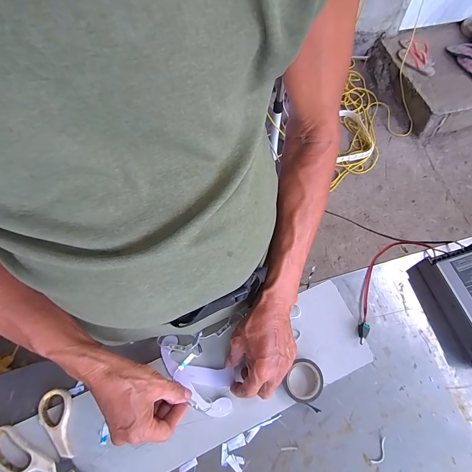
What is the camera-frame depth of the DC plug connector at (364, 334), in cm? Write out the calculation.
Edge pixels: (360, 322), (363, 343)
Real size across the view ≈ 3.3 cm
Size in pixels = √((363 − 360)² + (343 − 322)²) = 21 px
Focal length ≈ 280 px
Distance from the camera = focal length × real size / size in pixels = 280 × 3.3 / 21 = 44.0 cm
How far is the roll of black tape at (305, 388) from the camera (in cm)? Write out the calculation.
Edge pixels: (310, 360), (310, 408)
Real size across the view ≈ 7.1 cm
Size in pixels = 408 − 360 = 48 px
Distance from the camera = focal length × real size / size in pixels = 280 × 7.1 / 48 = 41.4 cm
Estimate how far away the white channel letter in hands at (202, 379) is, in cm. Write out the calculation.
Edge pixels: (159, 339), (228, 414)
Real size across the view ≈ 14.7 cm
Size in pixels = √((228 − 159)² + (414 − 339)²) = 102 px
Distance from the camera = focal length × real size / size in pixels = 280 × 14.7 / 102 = 40.4 cm
